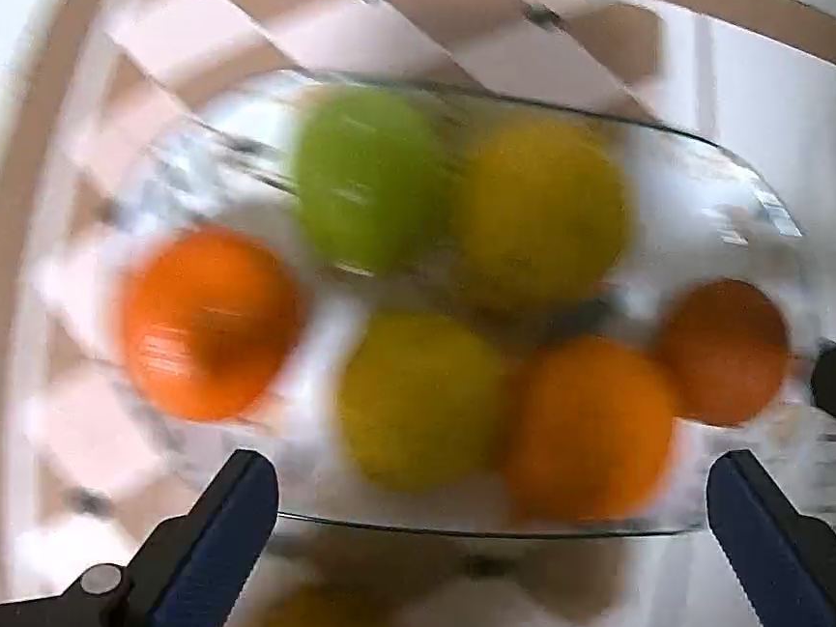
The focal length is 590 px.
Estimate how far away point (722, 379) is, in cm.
18.7
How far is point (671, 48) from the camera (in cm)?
26.3
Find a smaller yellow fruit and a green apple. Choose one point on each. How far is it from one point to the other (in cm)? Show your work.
Smaller yellow fruit: at (418, 401), depth ≈ 16.7 cm
Green apple: at (365, 179), depth ≈ 17.1 cm
Gap in the image plane ≈ 6.7 cm
Depth gap = 17.1 - 16.7 = 0.4 cm
Distance = √(gap in the image plane² + depth gap²) = √(6.7² + 0.4²) = 6.7 cm
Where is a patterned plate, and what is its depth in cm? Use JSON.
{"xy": [737, 184], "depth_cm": 23.0}
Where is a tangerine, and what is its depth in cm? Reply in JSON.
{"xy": [206, 324], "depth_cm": 15.7}
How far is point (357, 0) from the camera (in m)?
0.239
